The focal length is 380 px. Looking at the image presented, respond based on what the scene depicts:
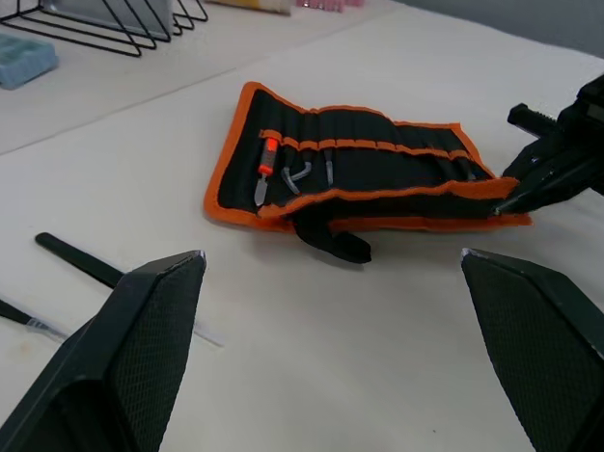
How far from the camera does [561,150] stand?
0.664 feet

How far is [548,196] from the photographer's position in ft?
0.66

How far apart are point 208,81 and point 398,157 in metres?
0.20

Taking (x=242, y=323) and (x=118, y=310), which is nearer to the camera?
(x=118, y=310)

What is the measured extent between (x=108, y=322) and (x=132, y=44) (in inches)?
17.30

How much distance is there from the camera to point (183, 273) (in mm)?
85

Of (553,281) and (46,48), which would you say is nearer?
(553,281)

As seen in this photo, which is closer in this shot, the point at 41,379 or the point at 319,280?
the point at 41,379

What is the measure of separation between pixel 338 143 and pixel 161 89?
179 millimetres

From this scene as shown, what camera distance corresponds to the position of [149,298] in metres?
0.07

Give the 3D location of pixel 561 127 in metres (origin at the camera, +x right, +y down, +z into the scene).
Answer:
(0.144, -0.055, 0.209)

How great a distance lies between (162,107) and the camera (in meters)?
0.33

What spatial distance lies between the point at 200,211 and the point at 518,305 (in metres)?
0.20

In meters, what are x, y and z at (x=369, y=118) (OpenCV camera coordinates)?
(0.058, -0.094, 0.330)

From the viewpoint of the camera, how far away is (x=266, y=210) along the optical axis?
0.725ft

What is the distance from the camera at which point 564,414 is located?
6.4 cm

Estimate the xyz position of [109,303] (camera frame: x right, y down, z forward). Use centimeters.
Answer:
(-3.4, 1.4, 6.8)

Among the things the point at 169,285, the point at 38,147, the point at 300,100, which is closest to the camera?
the point at 169,285

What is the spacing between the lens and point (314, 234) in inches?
8.82

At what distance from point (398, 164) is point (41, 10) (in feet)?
1.52

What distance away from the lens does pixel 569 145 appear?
203 mm

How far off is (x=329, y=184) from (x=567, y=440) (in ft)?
0.69

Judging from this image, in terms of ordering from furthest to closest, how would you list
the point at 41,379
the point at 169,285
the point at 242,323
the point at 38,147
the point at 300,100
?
the point at 300,100 > the point at 38,147 > the point at 242,323 > the point at 169,285 > the point at 41,379
